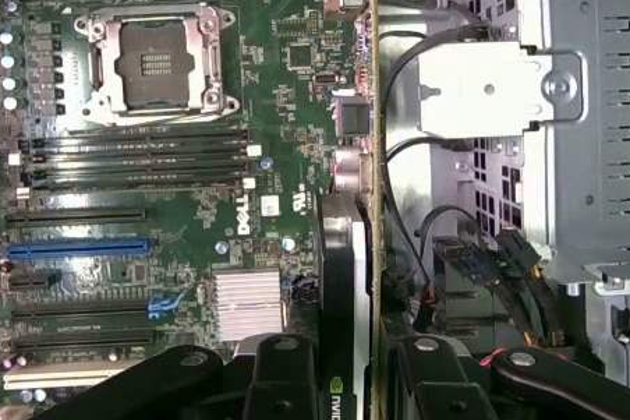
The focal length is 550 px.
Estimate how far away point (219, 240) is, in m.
0.359
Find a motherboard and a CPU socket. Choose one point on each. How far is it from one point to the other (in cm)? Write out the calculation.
Motherboard: at (138, 78), depth ≈ 35.1 cm
CPU socket: at (154, 53), depth ≈ 35.1 cm
Gap across the image ≈ 1.9 cm
Depth gap = 35.1 - 35.1 = 0.0 cm
Distance = sqrt(gap across the image^2 + depth gap^2) = sqrt(1.9^2 + 0.0^2) = 1.9 cm
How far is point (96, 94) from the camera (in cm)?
35.1
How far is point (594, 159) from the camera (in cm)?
28.3
